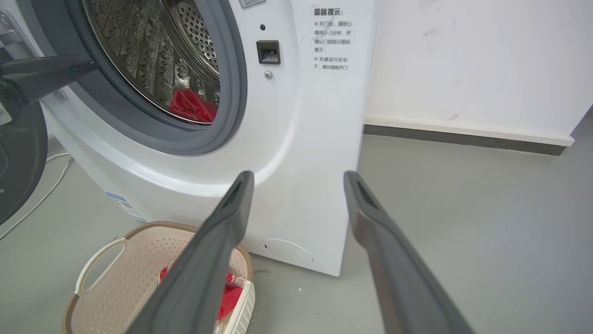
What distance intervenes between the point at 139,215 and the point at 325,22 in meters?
0.681

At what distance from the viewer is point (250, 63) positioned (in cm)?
24.5

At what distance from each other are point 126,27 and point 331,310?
780mm

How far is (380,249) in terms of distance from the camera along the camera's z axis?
0.075 m

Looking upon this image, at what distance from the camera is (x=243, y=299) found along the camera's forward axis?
365 mm

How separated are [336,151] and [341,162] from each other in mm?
17

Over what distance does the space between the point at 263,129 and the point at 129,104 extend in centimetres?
30.4

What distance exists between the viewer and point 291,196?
13.65 inches

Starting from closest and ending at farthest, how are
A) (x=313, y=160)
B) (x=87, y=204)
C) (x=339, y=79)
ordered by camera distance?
(x=339, y=79) → (x=313, y=160) → (x=87, y=204)

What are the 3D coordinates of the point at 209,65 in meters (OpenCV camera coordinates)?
(-0.272, -0.313, 0.718)

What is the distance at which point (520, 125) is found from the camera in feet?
2.345

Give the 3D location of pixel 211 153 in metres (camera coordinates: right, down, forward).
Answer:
(-0.135, -0.017, 0.369)

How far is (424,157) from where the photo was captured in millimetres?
800

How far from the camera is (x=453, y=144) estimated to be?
833mm

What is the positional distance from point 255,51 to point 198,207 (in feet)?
1.120

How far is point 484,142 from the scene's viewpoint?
79.3 cm

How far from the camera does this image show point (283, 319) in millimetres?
474

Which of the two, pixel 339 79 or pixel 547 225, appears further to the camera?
pixel 547 225

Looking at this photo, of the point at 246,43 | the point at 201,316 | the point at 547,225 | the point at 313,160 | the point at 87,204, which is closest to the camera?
the point at 201,316

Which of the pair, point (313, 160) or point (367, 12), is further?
point (313, 160)

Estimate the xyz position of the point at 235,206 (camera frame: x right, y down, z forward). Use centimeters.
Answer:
(-2.3, 1.6, 8.6)

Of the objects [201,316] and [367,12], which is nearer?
[201,316]

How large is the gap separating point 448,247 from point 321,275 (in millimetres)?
325
